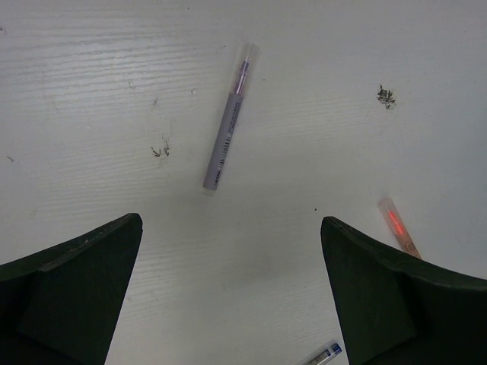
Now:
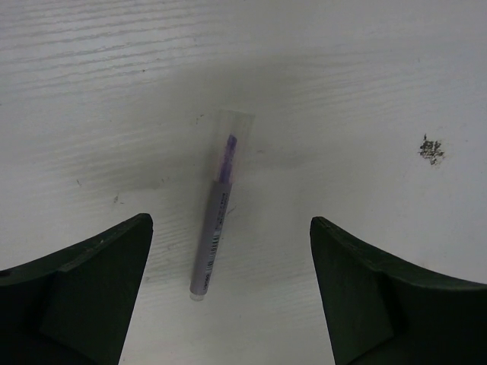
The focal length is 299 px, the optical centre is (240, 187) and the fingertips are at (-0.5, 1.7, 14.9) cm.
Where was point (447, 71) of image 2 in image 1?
[394, 39]
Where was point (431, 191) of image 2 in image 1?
[388, 130]
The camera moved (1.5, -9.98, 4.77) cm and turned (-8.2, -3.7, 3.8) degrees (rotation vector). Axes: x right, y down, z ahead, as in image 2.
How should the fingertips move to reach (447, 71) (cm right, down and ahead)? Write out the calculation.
Match in image 1: (394, 39)
Lens distortion: small
Without the rotation = (394, 39) rotated by (8.2, 3.7, -3.8) degrees = (422, -38)
Disparity in y = -38 - 71 = -109 px
Pixels from centre = -38 - 187 = -225 px
Depth = (focal length · move down - pixels from centre · move ahead) / disparity = (299 · (-9.98) - (-225) · 4.77) / (-109) = (-2984.02 - (-1073.25)) / (-109) = -1910.77 / (-109) = 17.5 cm
Right of the camera ≈ 12.3 cm
Down from the camera ≈ -6.9 cm
From the fingertips = (right, down, depth) - fingertips = (12.3, -6.9, 17.5) - (-0.5, 1.7, 14.9) = (12.8, -8.6, 2.6) cm
Between the fingers? no
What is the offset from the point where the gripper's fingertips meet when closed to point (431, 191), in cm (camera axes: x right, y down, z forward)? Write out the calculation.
Match in image 1: (388, 130)
Lens distortion: small
Without the rotation = (388, 130) rotated by (8.2, 3.7, -3.8) degrees = (414, 70)
Disparity in y = 70 - 191 = -121 px
Pixels from centre = 70 - 187 = -117 px
Depth = (focal length · move down - pixels from centre · move ahead) / disparity = (299 · (-9.98) - (-117) · 4.77) / (-121) = (-2984.02 - (-558.09)) / (-121) = -2425.93 / (-121) = 20.0 cm
Right of the camera ≈ 13.0 cm
Down from the camera ≈ 0.3 cm
From the fingertips = (right, down, depth) - fingertips = (13.0, 0.3, 20.0) - (-0.5, 1.7, 14.9) = (13.5, -1.4, 5.1) cm
Between the fingers? no
